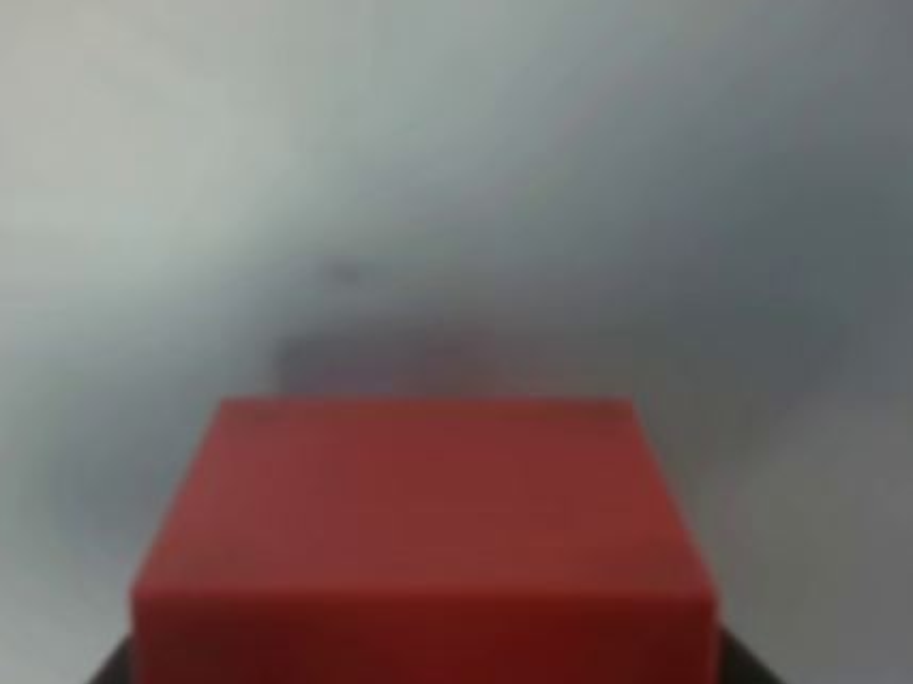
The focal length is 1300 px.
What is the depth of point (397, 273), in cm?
12.9
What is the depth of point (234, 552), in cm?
10.6
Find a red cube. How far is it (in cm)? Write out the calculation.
Pixel: (423, 637)
Edges: (133, 635), (716, 635)
Apparent size = 716 - 133 = 583 px
Actual size ≈ 4.5 cm
Distance from the camera = focal length · actual size / apparent size = 1300 · 4.5 / 583 = 10.0 cm
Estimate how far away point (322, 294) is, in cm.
13.0
